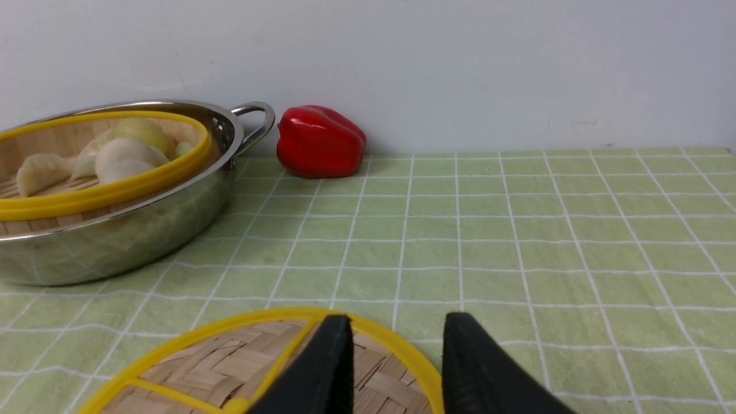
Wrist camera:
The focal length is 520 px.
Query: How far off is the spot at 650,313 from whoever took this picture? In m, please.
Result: ~0.31 meters
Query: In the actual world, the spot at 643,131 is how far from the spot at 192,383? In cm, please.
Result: ~44 centimeters
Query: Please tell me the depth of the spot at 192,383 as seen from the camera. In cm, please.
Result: ~27 centimeters
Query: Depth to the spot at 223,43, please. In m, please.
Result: ~0.49 meters
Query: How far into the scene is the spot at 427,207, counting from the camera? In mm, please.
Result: ~437 millimeters
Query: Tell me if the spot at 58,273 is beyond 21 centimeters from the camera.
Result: Yes
